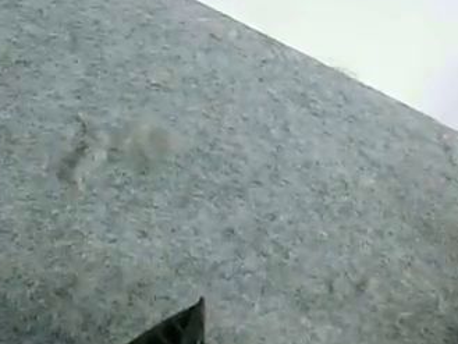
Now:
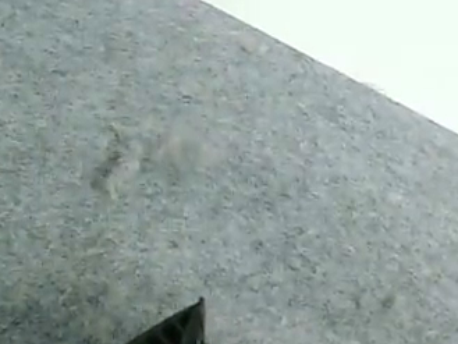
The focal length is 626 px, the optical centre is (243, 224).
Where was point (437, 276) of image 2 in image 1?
[411, 258]
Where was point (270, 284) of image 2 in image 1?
[243, 271]
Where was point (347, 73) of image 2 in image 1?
[318, 57]
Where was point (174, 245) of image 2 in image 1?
[144, 235]
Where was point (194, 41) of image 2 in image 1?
[161, 28]
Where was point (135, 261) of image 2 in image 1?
[104, 251]
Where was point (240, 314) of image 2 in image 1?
[212, 302]
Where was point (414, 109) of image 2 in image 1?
[385, 92]
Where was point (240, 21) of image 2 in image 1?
[208, 7]
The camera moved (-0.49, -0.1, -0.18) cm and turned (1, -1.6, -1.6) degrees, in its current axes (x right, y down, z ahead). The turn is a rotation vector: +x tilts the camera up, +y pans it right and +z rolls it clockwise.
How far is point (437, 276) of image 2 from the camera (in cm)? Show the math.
Same point in image 1: (411, 258)
Lens distortion: small
Corrected for the turn = (411, 258) rotated by (-1, 1.6, 1.6) degrees = (429, 274)
Parallax in x = 429 - 437 = -8 px, too small to triangulate
Estimated depth: about 33.1 cm
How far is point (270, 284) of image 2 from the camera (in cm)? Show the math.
Same point in image 1: (243, 271)
Lens distortion: small
Corrected for the turn = (243, 271) rotated by (-1, 1.6, 1.6) degrees = (259, 282)
Parallax in x = 259 - 270 = -11 px
Pixels from centre = 259 - 243 = 16 px
Depth = (focal length * move right - pixels from centre * move ahead) / parallax = (626 * (-0.49) - 16 * (-0.18)) / (-11) = (-306.74 - (-2.88)) / (-11) = -303.86 / (-11) = 27.6 cm
